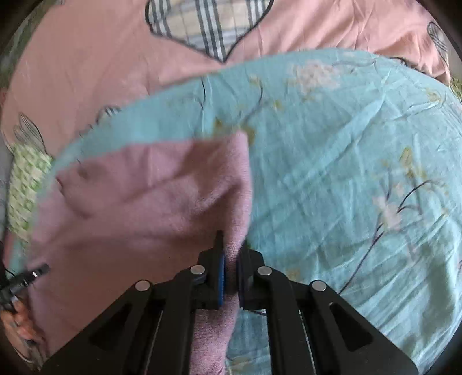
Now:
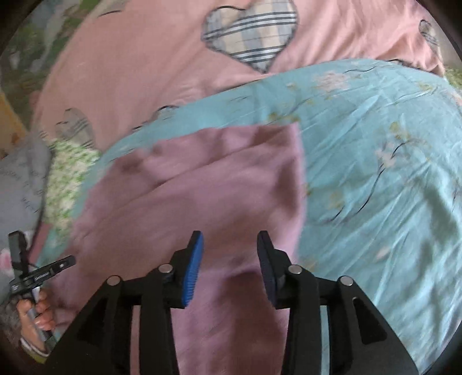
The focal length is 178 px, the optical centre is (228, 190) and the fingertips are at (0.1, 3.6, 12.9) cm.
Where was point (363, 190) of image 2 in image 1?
[344, 269]
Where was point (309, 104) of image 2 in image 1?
[276, 108]
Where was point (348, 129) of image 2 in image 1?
[337, 154]
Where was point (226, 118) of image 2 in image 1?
[162, 126]
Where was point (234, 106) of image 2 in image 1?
[174, 109]
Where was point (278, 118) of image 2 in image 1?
[228, 129]
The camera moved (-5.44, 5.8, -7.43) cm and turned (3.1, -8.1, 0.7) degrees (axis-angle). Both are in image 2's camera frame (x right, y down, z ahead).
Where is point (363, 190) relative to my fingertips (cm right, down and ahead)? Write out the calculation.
Same point in image 1: (344, 269)
Lens distortion: too large to triangulate
Estimated depth ≈ 15.3 cm
Right of the camera ≈ 14.8 cm
Down from the camera ≈ 0.0 cm
From the fingertips = (right, down, depth) - fingertips = (14.8, 0.0, 15.3) - (0.1, 3.6, 12.9) = (14.7, -3.6, 2.4) cm
If I closed now, would that point be between the fingertips? no
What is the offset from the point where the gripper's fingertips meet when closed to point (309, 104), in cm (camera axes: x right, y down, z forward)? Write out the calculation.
Same point in image 1: (276, 108)
Lens distortion: too large to triangulate
Estimated depth ≈ 23.6 cm
Right of the camera ≈ 12.7 cm
Down from the camera ≈ -13.6 cm
From the fingertips = (right, down, depth) - fingertips = (12.7, -13.6, 23.6) - (0.1, 3.6, 12.9) = (12.6, -17.2, 10.7) cm
If I closed now, would that point be between the fingertips? no
